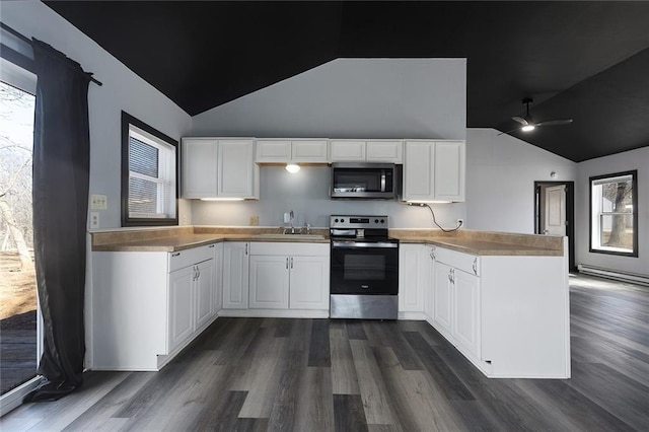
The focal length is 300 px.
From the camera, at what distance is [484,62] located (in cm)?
379

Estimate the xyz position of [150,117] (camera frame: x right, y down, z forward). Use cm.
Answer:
(-172, -98, 298)

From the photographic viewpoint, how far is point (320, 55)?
365 centimetres

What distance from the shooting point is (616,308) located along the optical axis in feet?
12.2

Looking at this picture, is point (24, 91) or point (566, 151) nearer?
point (24, 91)

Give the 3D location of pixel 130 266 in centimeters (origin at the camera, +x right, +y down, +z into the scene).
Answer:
(-139, 36, 215)

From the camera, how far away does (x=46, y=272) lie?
5.85 ft

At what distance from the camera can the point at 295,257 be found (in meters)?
3.25

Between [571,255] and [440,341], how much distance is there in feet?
19.2

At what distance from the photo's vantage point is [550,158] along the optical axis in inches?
253

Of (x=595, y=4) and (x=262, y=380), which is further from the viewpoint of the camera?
(x=595, y=4)

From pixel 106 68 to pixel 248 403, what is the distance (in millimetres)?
2639

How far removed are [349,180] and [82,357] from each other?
2794mm

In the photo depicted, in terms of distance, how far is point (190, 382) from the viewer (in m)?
1.99

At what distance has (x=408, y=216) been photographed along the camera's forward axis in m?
3.84

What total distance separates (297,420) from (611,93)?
18.8ft

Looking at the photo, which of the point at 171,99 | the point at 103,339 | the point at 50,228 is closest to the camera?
the point at 50,228

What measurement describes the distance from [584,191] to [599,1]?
16.4ft

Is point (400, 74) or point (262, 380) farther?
point (400, 74)

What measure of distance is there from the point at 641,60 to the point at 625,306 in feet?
9.77

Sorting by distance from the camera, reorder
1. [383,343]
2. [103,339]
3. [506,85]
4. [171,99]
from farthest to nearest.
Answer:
[506,85]
[171,99]
[383,343]
[103,339]

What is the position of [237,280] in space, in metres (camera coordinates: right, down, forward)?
(-0.94, 0.70, 3.27)

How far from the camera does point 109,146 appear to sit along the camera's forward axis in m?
2.39
